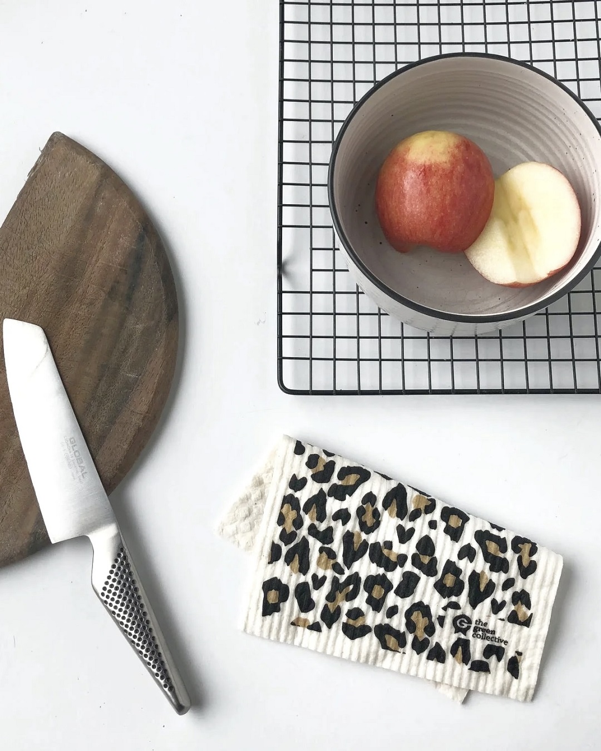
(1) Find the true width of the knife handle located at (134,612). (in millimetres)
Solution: It measures about 22 mm.
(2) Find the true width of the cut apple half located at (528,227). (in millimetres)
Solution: It measures about 71 mm.
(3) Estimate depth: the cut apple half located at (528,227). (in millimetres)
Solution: Depth: 561 mm.
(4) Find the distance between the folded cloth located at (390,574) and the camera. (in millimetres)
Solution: That's 604 mm.
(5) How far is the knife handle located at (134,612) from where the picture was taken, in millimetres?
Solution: 597 mm, roughly.
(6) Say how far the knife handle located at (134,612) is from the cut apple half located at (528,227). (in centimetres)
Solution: Estimated: 32.1 cm.
